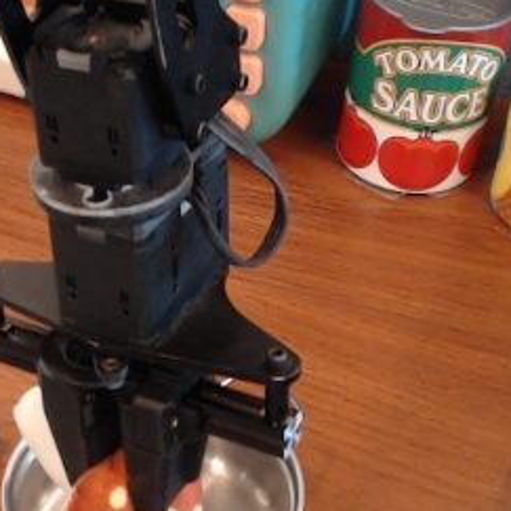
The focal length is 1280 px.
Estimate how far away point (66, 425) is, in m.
0.360
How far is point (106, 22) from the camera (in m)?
0.296
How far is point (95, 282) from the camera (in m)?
0.324
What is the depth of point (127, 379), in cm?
35.0
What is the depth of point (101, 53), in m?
0.283
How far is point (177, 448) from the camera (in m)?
0.348
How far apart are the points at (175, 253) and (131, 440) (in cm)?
5.4
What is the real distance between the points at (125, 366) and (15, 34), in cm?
9.7
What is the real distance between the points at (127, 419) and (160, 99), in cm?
8.9
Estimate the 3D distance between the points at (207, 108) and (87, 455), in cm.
11.0
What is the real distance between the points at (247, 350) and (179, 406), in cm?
2.6
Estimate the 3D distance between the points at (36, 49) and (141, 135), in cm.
3.0
